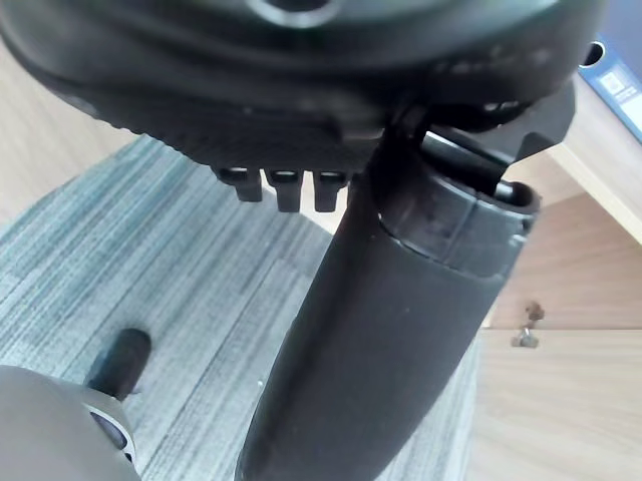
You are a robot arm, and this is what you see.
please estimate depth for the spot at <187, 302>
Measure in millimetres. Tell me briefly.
Looking through the camera, the spot at <187, 302> is about 557 millimetres away.

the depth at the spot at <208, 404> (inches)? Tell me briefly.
The depth of the spot at <208, 404> is 21.1 inches.

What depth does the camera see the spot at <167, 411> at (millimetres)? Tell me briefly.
The spot at <167, 411> sits 511 millimetres from the camera.

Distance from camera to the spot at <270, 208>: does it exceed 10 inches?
Yes.

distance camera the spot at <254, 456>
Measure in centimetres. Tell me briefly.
The spot at <254, 456> has a depth from the camera of 7.2 centimetres.

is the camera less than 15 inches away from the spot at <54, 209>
No.

